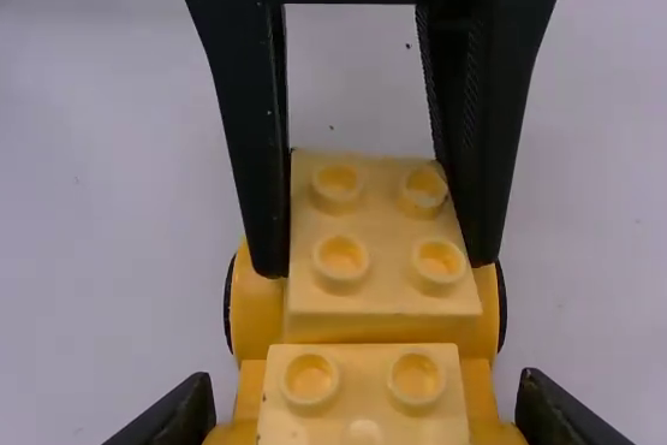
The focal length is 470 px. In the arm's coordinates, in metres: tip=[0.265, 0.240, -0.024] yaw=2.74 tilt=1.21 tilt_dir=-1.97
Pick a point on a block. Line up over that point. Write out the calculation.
Block: pixel (364, 427)
Where the gripper would land: (367, 398)
Gap right in the picture ≈ 0.000 m
Gap up in the picture ≈ -0.014 m
Picture right, in the arm's axes = (cos(yaw), sin(yaw)) = (cos(2.74), sin(2.74)) = (-0.920, 0.391)
Picture up, in the arm's axes = (-sin(yaw), cos(yaw)) = (-0.391, -0.920)
Move = gap right * picture right + gap up * picture up = 0.000 * (-0.920, 0.391) + (-0.014) * (-0.391, -0.920) = (0.005, 0.013) m
New position = tip + move = (0.265, 0.240) + (0.005, 0.013) = (0.270, 0.253) m
Length of the move = sqrt(0.005^2 + 0.013^2) = 0.014 m
Lined up before moving (within 0.02 m)? 0.014 < 0.02, so yes
